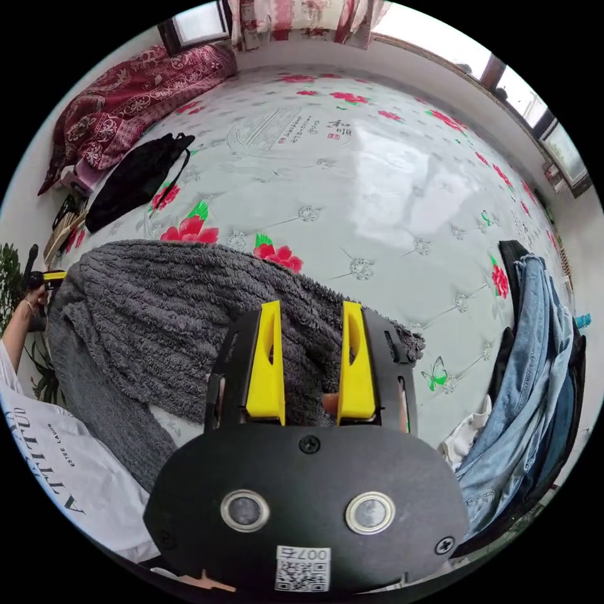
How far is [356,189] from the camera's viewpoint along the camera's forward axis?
0.867 ft

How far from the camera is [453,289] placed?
236 millimetres

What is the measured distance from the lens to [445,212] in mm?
258

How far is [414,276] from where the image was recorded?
0.239 meters

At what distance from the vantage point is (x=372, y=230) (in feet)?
0.822

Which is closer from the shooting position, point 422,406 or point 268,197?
point 422,406

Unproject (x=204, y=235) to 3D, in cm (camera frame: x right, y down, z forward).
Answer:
(-16.7, -12.5, 25.7)

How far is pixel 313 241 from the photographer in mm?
249

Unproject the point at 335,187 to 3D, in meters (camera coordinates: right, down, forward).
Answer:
(0.056, -0.214, 0.265)

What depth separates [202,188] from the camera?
10.82 inches

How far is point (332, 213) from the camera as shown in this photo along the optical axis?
0.840ft

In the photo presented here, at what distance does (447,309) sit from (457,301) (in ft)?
0.097

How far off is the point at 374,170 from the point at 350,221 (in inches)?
6.20

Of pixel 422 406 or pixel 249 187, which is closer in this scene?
pixel 422 406

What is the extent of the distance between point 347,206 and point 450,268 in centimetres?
21.2

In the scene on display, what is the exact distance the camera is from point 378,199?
0.260m

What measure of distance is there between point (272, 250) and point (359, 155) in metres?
0.298

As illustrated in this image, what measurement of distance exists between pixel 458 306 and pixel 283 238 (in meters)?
0.312

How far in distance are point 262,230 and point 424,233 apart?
277 millimetres

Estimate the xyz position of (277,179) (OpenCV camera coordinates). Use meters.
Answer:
(-0.048, -0.238, 0.271)
